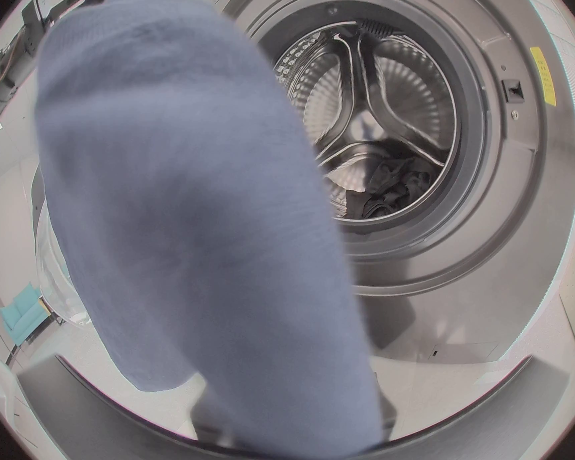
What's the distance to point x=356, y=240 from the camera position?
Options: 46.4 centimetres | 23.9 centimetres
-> 23.9 centimetres
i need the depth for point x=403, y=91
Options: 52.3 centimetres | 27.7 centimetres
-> 27.7 centimetres
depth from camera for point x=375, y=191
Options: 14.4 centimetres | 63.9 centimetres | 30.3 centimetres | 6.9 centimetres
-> 30.3 centimetres
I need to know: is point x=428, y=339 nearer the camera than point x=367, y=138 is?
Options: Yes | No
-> Yes
